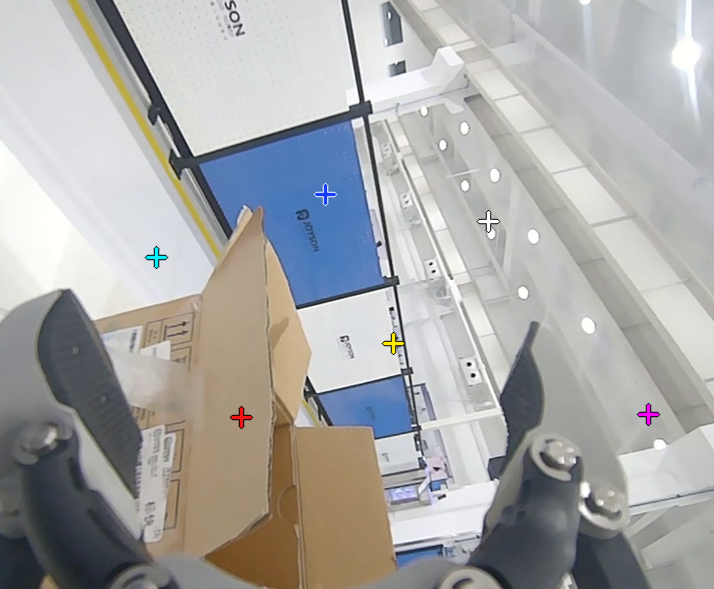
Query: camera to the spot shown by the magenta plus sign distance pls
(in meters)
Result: 5.09
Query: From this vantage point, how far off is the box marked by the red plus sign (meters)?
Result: 0.27
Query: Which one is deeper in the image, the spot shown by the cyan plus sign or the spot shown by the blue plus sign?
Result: spot shown by the blue plus sign
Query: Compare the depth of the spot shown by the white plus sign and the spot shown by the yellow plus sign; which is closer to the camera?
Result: spot shown by the yellow plus sign
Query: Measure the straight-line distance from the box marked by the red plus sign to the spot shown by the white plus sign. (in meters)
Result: 7.77
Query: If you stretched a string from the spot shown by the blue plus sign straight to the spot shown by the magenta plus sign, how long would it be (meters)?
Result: 4.49
